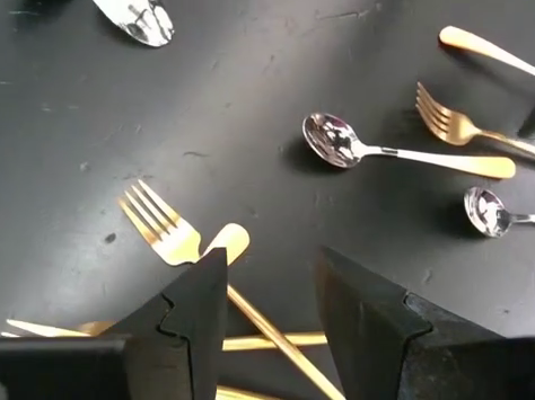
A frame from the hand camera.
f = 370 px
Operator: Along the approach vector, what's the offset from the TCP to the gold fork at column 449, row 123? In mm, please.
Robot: 180 mm
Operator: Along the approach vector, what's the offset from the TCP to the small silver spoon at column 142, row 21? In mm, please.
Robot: 170 mm
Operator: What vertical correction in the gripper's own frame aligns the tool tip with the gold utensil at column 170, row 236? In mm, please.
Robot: down by 38 mm
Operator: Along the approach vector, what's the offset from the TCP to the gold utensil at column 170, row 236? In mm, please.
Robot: 99 mm
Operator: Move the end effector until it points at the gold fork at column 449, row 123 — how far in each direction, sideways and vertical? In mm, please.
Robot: right by 148 mm, up by 17 mm
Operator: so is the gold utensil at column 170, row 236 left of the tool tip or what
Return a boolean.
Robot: true
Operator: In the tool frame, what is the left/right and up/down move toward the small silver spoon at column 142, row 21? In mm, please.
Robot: left by 74 mm, up by 85 mm
